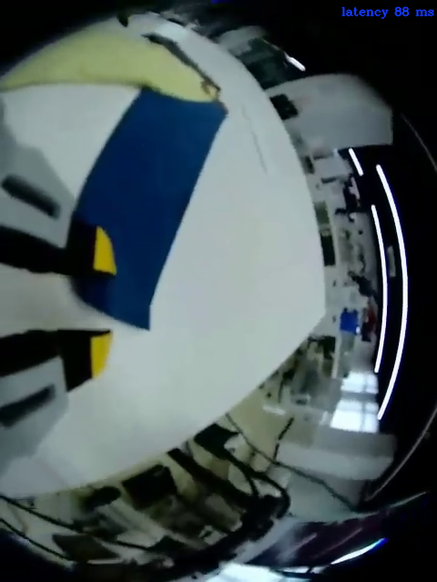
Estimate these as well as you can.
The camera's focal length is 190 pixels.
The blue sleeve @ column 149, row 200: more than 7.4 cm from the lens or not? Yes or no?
yes
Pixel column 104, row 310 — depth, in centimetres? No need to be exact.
12 cm
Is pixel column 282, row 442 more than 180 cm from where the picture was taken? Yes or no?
yes
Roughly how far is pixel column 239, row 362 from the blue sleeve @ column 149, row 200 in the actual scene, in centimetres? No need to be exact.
23 cm
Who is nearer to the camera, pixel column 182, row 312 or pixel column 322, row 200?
pixel column 182, row 312
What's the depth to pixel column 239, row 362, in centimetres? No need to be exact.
26 cm
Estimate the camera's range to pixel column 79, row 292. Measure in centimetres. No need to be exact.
11 cm
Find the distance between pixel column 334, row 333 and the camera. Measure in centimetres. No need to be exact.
184 cm
